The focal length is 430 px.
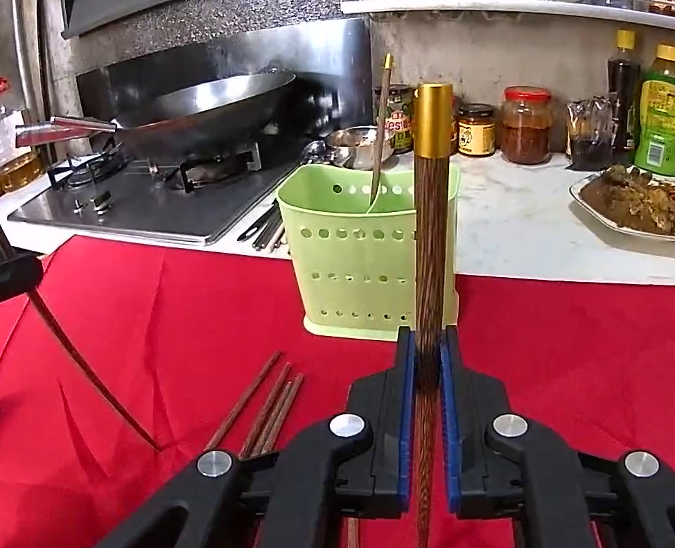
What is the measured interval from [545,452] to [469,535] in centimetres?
20.5

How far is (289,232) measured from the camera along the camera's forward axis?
13.47 inches

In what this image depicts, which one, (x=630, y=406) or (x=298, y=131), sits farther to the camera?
(x=298, y=131)

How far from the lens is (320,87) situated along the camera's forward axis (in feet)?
2.674

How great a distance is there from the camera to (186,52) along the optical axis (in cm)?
87.2

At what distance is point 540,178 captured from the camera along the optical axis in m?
0.626

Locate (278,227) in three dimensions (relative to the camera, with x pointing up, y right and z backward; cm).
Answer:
(6.2, -8.2, -58.2)

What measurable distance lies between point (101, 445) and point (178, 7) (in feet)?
3.033

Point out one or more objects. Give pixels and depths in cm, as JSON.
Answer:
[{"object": "green utensil holder", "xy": [351, 263], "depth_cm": 34.0}]

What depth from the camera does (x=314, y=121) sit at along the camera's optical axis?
2.830 feet

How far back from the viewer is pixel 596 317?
346 mm

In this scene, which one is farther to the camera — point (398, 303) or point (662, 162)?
point (662, 162)

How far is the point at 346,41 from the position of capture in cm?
74.0

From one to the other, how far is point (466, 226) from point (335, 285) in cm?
25.2

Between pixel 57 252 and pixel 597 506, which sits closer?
pixel 597 506

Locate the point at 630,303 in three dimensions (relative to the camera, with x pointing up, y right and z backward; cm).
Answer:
(-3.5, 28.6, -35.0)

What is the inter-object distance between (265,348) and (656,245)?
47.4 centimetres

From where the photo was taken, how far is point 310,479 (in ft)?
0.222
